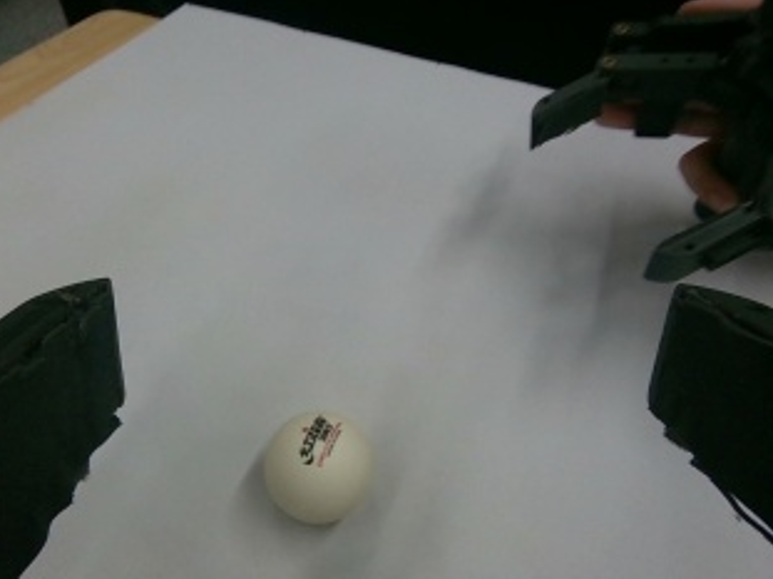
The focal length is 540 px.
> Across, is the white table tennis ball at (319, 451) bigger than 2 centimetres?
Yes
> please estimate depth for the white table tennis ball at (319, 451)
Estimated at 18.7 centimetres.
